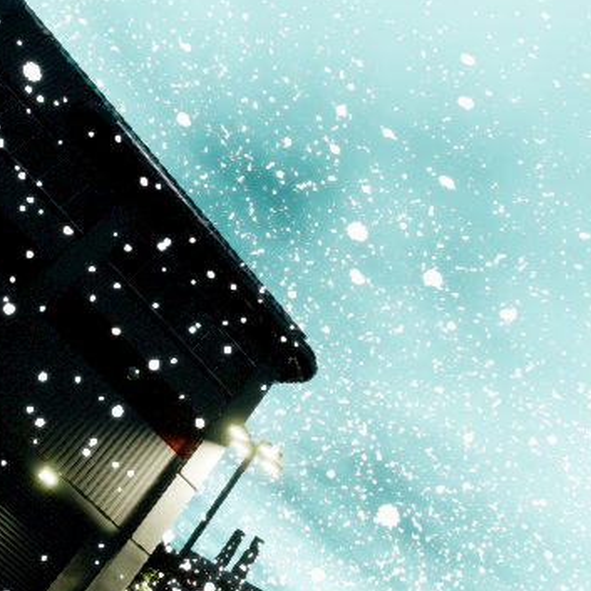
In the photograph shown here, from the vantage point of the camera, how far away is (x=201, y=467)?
1862 centimetres

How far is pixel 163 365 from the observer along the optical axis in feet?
60.6

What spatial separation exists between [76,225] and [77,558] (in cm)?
1058

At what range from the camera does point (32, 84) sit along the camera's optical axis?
55.4 ft

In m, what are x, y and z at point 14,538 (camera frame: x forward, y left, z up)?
(15.02, 8.45, -7.25)

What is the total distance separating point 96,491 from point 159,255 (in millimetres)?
8253

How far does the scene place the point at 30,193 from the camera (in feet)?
53.7

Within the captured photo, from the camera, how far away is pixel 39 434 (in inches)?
612

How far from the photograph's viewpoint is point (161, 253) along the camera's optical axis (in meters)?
19.0

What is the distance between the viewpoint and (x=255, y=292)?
64.8 ft

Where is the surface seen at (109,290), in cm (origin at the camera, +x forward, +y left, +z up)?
(1761, 646, 18)

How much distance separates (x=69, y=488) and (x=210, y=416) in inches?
213

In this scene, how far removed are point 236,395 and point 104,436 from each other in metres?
5.13

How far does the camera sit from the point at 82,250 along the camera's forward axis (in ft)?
55.8

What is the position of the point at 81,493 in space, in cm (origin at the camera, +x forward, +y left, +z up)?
(1587, 671, -611)

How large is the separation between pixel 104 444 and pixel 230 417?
473 centimetres

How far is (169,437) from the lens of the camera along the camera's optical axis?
1825 cm
